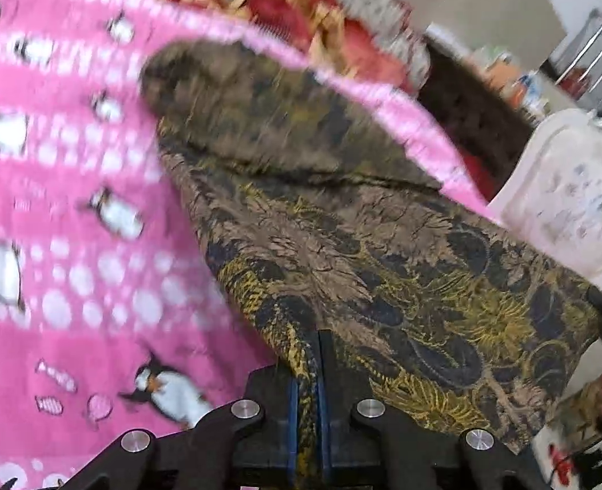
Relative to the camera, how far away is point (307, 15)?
0.893m

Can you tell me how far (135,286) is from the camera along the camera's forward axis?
21.5cm

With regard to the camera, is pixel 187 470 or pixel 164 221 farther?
pixel 164 221

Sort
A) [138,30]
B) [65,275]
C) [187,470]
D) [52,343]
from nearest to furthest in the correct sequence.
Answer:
[187,470]
[52,343]
[65,275]
[138,30]

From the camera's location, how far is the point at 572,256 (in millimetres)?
703

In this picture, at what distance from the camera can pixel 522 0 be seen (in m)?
1.401

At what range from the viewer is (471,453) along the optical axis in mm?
61

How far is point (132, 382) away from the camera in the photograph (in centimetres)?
17.5

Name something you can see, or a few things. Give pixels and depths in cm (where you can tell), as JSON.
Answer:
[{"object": "pink penguin blanket", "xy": [22, 204], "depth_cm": 18.9}, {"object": "garment", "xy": [365, 249]}]

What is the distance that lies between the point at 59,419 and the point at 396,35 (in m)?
1.488

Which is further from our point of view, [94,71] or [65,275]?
[94,71]

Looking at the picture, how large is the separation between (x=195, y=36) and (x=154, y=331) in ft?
1.295

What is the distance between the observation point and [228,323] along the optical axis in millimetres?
239

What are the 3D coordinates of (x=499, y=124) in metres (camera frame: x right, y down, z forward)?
(0.816, -0.504, 1.237)

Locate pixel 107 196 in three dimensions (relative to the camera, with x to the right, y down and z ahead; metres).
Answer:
(-0.149, -0.038, 0.243)

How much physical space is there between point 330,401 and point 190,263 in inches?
7.63

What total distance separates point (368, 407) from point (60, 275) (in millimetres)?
199

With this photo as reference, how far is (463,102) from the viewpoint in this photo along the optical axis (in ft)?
4.473
